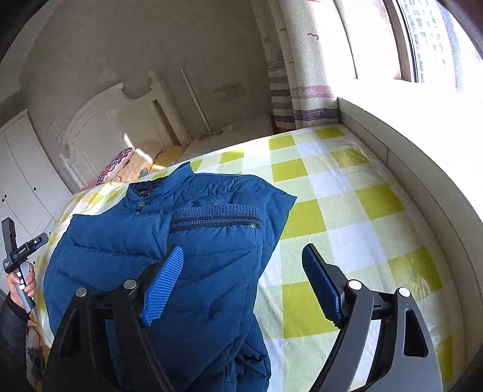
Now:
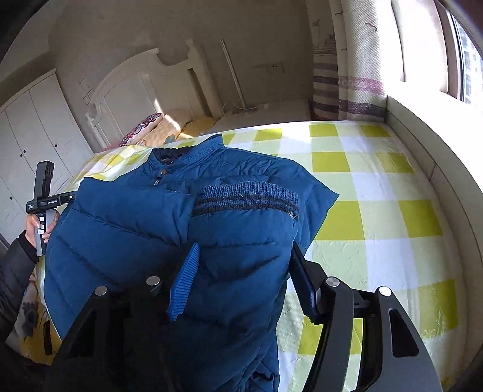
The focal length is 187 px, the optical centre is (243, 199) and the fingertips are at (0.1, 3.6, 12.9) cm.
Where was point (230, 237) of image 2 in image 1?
[205, 247]
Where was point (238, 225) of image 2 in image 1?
[210, 238]
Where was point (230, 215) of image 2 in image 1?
[203, 231]
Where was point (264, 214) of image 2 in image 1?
[230, 229]
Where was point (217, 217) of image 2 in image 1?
[193, 233]
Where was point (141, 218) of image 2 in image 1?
[129, 241]
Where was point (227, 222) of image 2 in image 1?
[201, 236]
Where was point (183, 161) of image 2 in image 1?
[159, 191]
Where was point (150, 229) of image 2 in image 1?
[137, 248]
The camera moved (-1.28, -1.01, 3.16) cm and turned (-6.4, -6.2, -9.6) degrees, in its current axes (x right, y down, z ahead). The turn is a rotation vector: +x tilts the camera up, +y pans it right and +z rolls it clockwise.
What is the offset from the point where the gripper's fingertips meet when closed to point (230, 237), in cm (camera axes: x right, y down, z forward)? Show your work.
Same point in image 1: (205, 247)
Lens distortion: too large to triangulate
Estimated depth ≈ 12.1 cm
Right of the camera = (x - centre x) * depth / focal length = (230 - 243) * 12.1 / 187 = -0.8 cm
Down from the camera = (y - centre y) * depth / focal length = (237 - 199) * 12.1 / 187 = 2.5 cm
Offset = (right, down, depth) - fingertips = (-0.8, 2.5, 12.1) - (0.1, 3.6, 12.9) = (-0.9, -1.1, -0.8) cm
Between the fingers? maybe
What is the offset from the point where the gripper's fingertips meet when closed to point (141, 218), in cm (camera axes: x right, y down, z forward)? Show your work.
Same point in image 1: (129, 241)
Lens distortion: too large to triangulate
Estimated depth ≈ 15.8 cm
Right of the camera ≈ -9.6 cm
Down from the camera ≈ 1.8 cm
Offset = (right, down, depth) - fingertips = (-9.6, 1.8, 15.8) - (0.1, 3.6, 12.9) = (-9.7, -1.8, 2.9) cm
Between the fingers? no
